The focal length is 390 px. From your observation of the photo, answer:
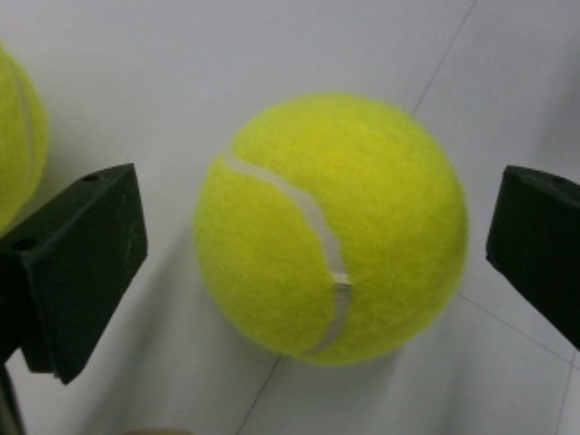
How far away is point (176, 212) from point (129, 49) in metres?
0.068

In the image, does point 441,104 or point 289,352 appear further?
point 441,104

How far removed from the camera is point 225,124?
0.475 feet

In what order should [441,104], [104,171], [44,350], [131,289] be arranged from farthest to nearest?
[441,104] > [131,289] > [104,171] > [44,350]

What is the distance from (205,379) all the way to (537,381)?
112 mm

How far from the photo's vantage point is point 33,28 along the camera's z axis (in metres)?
0.143

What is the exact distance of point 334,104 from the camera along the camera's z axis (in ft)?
0.275

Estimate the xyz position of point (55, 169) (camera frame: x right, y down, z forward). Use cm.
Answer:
(-7.6, -1.6, 12.7)

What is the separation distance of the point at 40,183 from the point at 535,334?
17.6 centimetres

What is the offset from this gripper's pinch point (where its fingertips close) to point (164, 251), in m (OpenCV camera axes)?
(-0.045, 0.015, 0.018)

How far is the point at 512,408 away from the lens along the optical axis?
5.10 inches

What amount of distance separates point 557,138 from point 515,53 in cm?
4.7

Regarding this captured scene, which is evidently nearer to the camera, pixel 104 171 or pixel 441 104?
pixel 104 171

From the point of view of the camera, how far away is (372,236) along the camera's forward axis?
0.235 ft

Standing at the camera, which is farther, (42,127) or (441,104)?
(441,104)

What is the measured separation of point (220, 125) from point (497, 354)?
0.417ft

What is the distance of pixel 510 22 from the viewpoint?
0.194m

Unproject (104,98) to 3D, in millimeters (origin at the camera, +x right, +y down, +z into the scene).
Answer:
(-66, -42, 139)

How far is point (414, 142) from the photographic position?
81 mm

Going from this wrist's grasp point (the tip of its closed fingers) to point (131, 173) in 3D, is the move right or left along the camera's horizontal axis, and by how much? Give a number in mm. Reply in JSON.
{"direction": "left", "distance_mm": 42}

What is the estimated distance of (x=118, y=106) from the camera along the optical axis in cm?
13.9

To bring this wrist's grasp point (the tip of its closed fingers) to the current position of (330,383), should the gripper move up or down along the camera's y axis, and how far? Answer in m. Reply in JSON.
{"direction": "down", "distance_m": 0.056}

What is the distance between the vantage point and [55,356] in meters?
0.068

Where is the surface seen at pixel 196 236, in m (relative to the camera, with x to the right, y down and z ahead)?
(-0.021, 0.004, 0.089)

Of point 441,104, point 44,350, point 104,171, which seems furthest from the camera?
point 441,104

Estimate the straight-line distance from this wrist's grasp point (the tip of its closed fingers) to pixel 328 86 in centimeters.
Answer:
7.2
